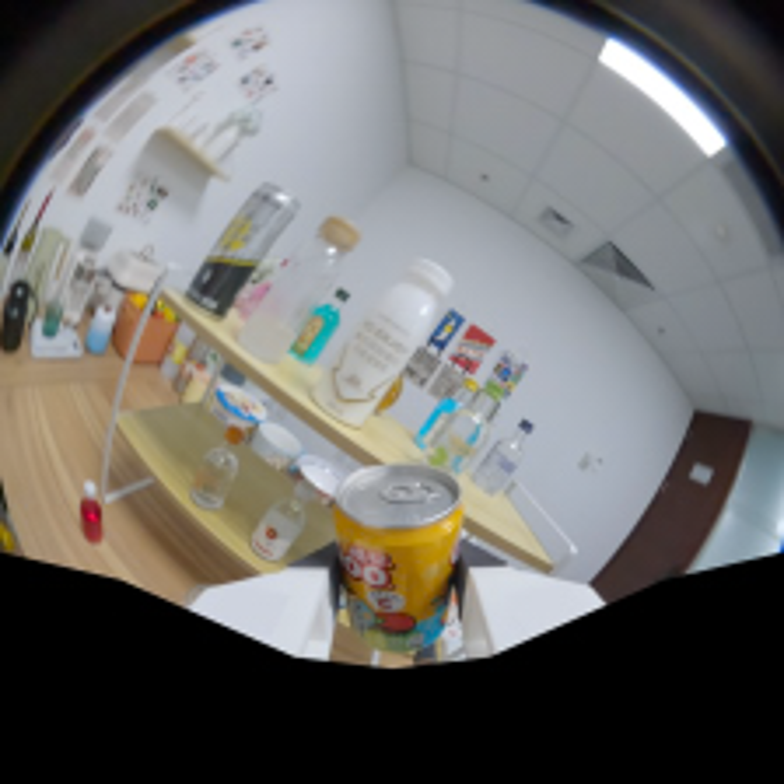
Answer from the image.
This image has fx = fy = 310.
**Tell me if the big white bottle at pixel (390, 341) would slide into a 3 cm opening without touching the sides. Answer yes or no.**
no

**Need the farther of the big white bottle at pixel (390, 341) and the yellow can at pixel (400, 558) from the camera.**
big white bottle

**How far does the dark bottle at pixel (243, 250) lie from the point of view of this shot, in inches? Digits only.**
9.4

